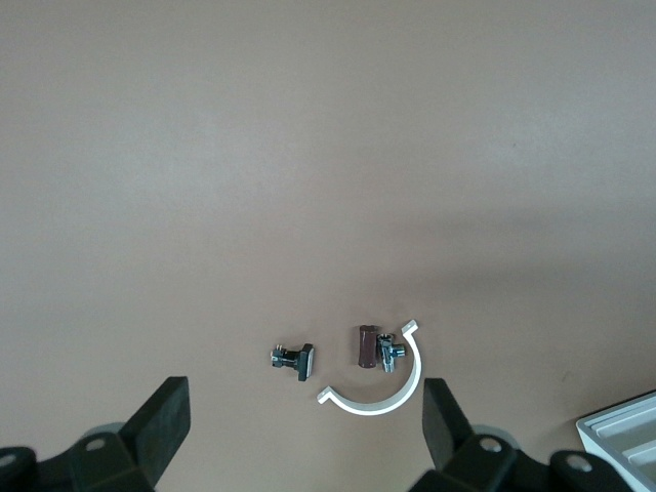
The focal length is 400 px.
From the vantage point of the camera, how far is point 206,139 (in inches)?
23.20

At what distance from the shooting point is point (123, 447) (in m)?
0.109

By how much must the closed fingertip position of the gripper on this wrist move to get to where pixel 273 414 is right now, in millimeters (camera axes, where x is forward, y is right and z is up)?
(491, -86, -210)

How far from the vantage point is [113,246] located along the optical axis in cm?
61.4

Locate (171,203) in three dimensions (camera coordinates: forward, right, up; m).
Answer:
(0.604, -0.243, 0.072)

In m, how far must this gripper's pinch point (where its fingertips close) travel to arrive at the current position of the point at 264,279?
0.468

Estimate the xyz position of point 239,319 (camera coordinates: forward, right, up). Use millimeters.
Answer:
(632, -146, -109)

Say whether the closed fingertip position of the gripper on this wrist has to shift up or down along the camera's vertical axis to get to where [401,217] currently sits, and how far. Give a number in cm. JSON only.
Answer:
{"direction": "up", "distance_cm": 11.2}

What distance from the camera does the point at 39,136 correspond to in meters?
0.589

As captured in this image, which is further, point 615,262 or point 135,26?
point 615,262

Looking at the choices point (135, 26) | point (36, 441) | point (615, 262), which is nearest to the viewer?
point (135, 26)

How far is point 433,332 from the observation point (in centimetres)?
63.4

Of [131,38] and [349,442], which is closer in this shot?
[131,38]

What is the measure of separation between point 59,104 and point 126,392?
0.460m

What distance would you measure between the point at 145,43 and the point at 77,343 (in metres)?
0.477

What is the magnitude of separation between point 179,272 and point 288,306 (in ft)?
0.585

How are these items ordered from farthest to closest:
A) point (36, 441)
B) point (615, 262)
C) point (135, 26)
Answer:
point (36, 441) > point (615, 262) > point (135, 26)

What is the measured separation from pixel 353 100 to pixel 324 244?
0.711 feet

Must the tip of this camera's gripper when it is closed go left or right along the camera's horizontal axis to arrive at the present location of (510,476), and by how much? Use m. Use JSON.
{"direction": "right", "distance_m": 0.054}

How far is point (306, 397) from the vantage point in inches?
25.62

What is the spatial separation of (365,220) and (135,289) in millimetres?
377

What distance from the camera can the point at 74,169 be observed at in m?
0.596

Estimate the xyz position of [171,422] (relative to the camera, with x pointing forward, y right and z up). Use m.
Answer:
(0.136, -0.055, -0.060)

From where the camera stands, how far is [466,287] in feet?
2.043

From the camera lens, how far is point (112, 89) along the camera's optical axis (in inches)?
22.77

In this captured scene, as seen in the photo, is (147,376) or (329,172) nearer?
(329,172)

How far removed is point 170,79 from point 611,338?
2.600ft
